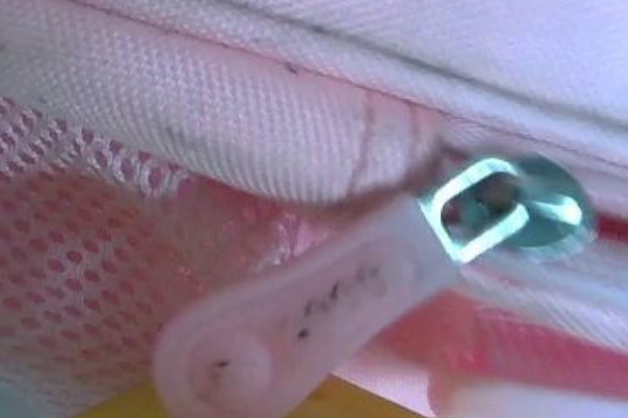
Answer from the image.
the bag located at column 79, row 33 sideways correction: 1.9 cm to the left
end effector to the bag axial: 0.6 cm
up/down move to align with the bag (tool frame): 5.0 cm up
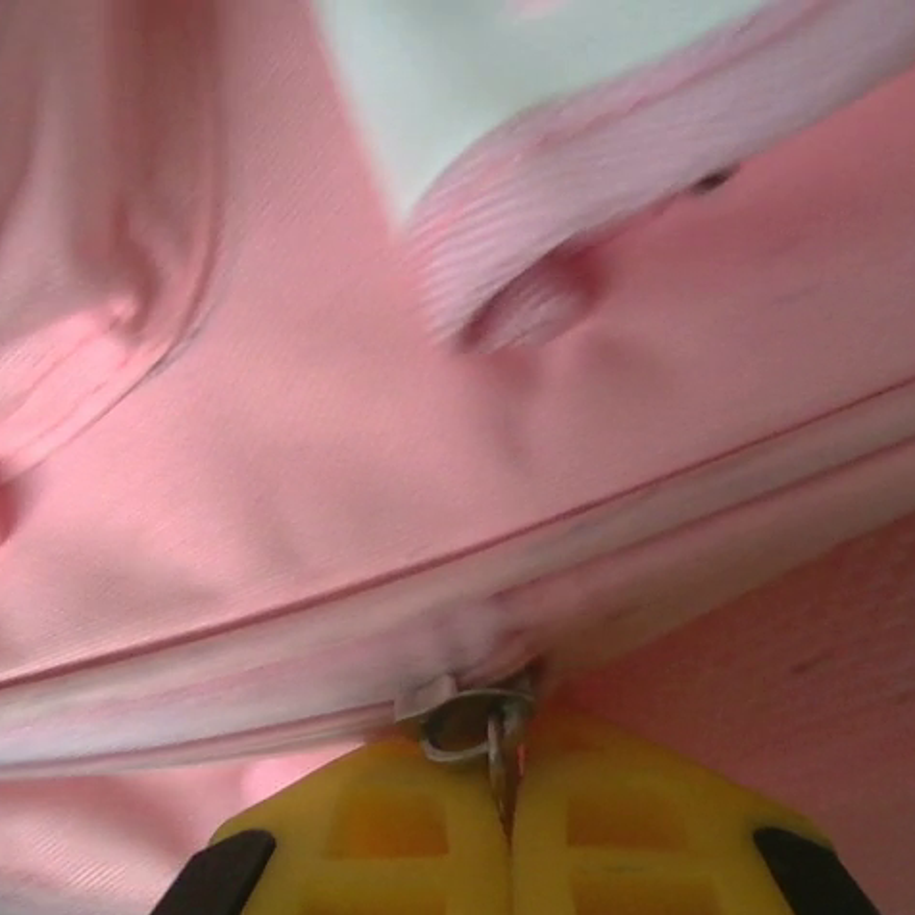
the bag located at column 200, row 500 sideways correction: 3.6 cm to the left
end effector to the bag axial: 0.9 cm
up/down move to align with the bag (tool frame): 3.0 cm up
